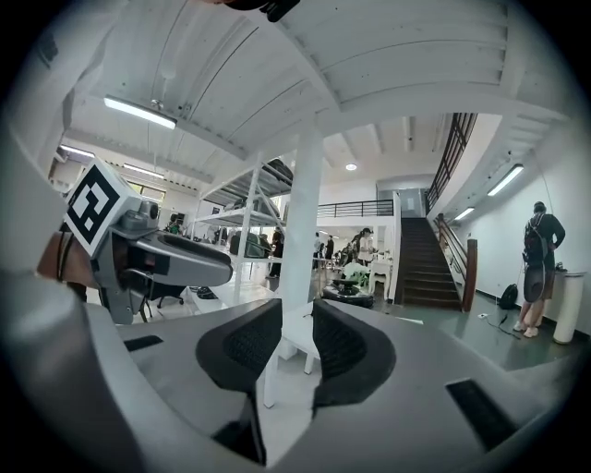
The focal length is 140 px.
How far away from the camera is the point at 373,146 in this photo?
594.2cm

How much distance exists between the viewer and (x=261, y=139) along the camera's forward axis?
83.88 inches

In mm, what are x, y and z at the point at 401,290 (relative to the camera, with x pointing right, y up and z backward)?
(1965, -1130, -2168)

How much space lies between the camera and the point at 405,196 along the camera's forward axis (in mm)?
6507

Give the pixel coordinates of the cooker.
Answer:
(347, 297)

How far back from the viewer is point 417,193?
19.918 feet

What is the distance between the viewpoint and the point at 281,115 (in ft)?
5.266

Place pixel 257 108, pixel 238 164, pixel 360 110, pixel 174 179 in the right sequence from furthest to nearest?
pixel 174 179 → pixel 238 164 → pixel 257 108 → pixel 360 110

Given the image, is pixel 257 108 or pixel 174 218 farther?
pixel 174 218

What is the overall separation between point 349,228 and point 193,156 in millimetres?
7199

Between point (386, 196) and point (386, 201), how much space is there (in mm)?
761

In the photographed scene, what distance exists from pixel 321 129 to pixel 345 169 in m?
6.914

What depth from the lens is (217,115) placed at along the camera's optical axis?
1570mm

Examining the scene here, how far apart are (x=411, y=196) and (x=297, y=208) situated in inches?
319.07

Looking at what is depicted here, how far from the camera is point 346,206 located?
7.460 metres

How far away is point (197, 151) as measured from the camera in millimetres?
2459

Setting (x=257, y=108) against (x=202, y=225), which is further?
(x=202, y=225)

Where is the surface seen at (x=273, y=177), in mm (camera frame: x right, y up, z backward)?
(-245, 556, -1403)
